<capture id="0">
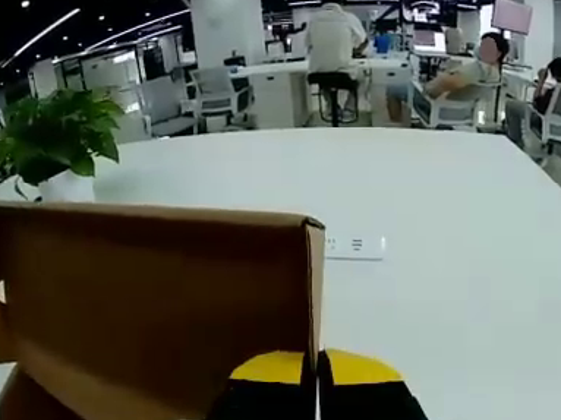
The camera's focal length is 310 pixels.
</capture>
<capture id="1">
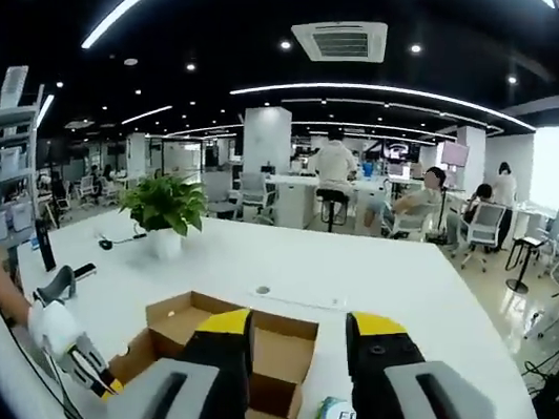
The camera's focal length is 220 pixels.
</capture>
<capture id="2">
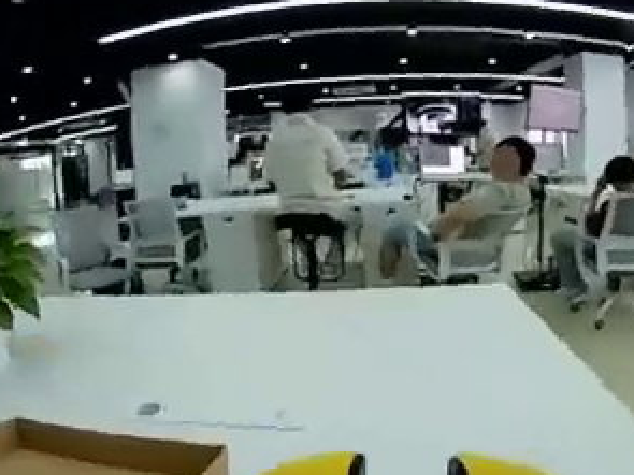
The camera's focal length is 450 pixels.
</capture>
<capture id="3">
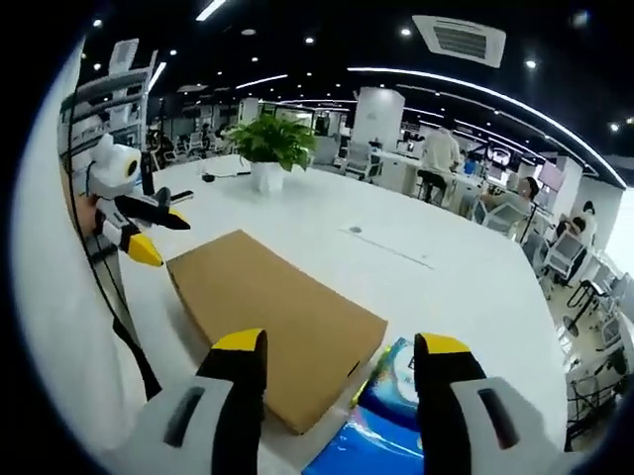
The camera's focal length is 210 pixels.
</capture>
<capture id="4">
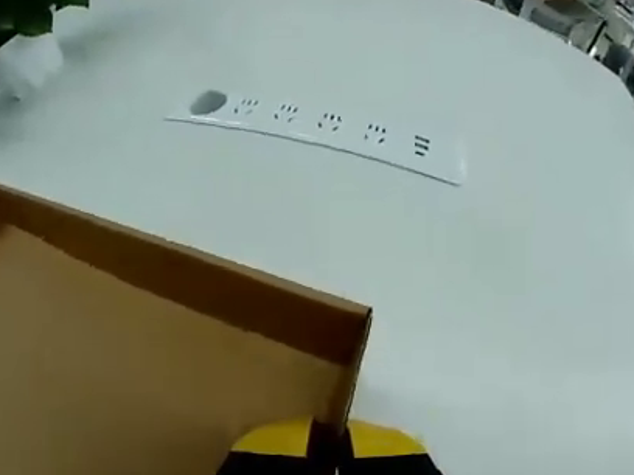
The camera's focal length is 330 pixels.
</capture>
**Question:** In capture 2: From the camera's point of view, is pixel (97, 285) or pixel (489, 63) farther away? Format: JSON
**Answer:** {"result": "pixel (489, 63)"}

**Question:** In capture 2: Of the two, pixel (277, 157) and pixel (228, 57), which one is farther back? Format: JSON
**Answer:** {"result": "pixel (228, 57)"}

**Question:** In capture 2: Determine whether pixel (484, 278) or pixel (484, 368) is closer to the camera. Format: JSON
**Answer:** {"result": "pixel (484, 368)"}

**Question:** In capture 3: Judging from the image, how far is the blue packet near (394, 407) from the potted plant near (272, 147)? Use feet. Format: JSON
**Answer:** {"result_ft": 2.6}

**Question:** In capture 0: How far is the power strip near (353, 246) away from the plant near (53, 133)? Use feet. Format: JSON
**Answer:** {"result_ft": 2.1}

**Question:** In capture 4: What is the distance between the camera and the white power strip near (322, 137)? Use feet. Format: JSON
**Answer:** {"result_ft": 0.9}

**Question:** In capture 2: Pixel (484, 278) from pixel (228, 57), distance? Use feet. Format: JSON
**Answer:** {"result_ft": 14.1}

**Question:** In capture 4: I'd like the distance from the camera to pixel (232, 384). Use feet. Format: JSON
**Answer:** {"result_ft": 0.4}

